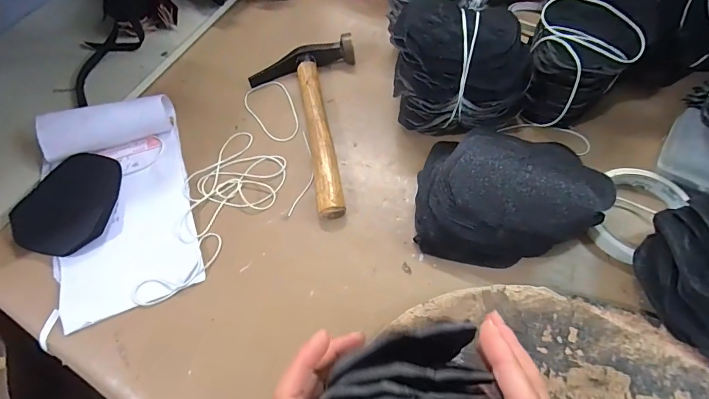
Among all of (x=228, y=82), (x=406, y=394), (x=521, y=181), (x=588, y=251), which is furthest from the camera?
(x=228, y=82)

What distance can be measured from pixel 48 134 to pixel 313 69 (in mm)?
293

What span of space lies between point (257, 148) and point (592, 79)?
1.096ft

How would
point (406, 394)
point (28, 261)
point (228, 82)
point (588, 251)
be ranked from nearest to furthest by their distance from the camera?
point (406, 394), point (588, 251), point (28, 261), point (228, 82)

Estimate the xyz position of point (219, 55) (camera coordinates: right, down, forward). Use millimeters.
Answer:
(-181, -192, 520)

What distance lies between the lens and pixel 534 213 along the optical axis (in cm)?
30.3

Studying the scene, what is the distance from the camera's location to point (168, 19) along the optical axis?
0.510 m

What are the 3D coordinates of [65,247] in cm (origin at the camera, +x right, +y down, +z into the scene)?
(-27.3, 4.5, 36.7)

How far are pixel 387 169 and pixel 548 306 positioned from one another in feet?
0.631

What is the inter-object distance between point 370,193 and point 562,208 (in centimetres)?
17.2

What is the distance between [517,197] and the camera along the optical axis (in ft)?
1.012

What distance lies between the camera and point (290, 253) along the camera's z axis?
1.205 ft

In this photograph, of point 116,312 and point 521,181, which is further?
point 116,312

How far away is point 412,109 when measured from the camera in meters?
0.384

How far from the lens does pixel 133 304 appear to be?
0.352 meters

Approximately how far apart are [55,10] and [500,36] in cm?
65.3

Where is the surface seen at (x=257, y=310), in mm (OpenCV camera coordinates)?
(-85, 98, 343)

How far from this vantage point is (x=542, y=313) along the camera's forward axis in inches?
12.09

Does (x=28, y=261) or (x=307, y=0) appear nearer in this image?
(x=28, y=261)

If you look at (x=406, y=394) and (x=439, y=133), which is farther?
(x=439, y=133)

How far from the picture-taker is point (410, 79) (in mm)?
360

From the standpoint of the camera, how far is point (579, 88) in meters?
0.349

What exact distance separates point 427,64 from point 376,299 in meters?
0.212
